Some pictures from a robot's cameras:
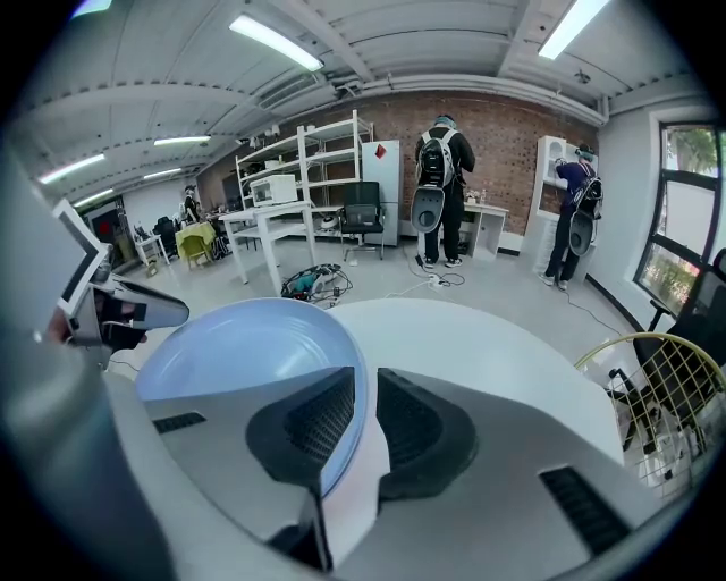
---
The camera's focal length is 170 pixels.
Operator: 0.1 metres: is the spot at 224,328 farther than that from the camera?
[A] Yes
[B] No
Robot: A
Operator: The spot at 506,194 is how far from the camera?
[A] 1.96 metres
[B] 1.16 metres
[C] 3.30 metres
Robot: A
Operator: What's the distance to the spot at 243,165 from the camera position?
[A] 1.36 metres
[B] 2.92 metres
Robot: B
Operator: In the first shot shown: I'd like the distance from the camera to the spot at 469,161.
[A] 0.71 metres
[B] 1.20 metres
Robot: B
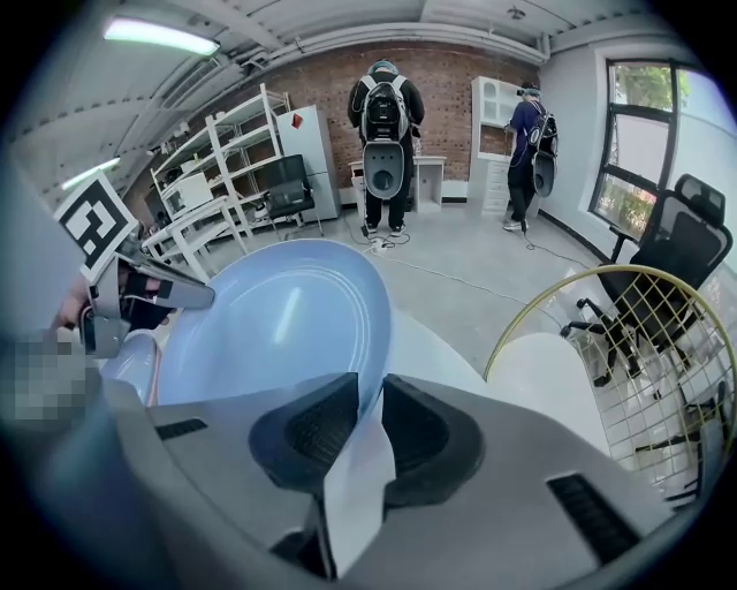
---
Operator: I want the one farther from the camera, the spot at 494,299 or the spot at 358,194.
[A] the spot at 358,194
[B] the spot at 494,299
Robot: A
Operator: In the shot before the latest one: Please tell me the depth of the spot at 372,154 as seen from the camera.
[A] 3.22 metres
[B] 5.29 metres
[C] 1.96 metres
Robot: C
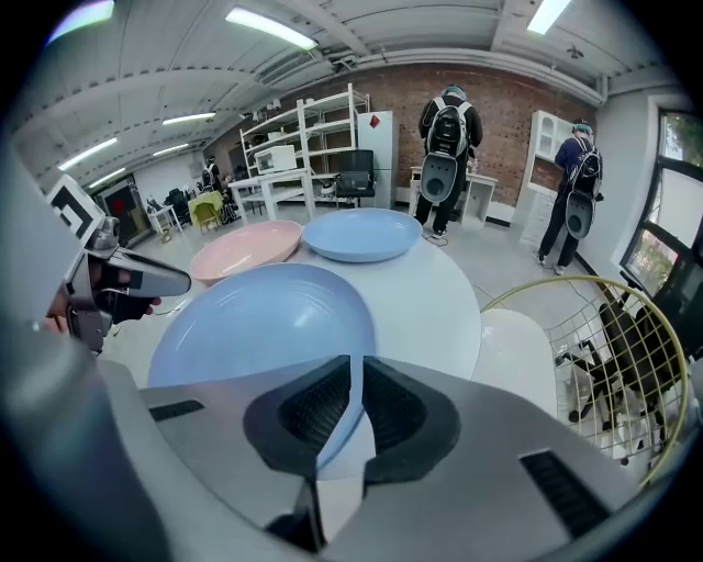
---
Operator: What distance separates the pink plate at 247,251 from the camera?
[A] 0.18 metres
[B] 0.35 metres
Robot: B
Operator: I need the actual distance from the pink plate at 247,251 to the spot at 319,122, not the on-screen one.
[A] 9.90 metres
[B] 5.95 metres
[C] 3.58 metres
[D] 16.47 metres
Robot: C
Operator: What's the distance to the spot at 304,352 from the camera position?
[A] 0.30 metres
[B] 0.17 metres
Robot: B
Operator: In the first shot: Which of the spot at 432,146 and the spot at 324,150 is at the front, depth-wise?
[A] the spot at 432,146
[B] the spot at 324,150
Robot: A
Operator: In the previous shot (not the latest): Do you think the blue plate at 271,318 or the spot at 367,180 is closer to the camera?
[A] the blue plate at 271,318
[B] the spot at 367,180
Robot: A
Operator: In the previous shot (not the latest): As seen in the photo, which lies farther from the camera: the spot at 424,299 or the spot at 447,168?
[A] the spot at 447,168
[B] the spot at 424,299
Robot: A
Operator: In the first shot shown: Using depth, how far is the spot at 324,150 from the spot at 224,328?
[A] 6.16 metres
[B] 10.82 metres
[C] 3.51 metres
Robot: C
